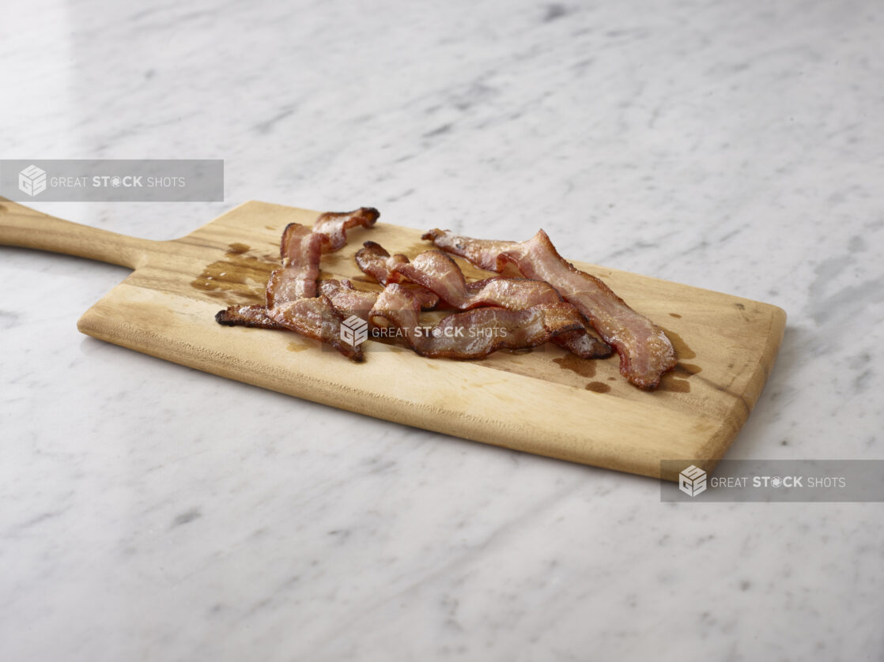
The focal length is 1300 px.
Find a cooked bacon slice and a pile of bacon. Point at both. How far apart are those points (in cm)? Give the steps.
Cooked bacon slice: at (579, 292), depth ≈ 70.8 cm
Pile of bacon: at (442, 281), depth ≈ 70.8 cm
Difference in the image plane ≈ 7.5 cm
Depth difference = 70.8 − 70.8 = 0.0 cm
Total distance = √(difference in the image plane² + depth difference²) = √(7.5² + 0.0²) = 7.5 cm
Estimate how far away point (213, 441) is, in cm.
64.2
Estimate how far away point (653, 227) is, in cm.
84.7
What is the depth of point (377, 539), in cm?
59.0
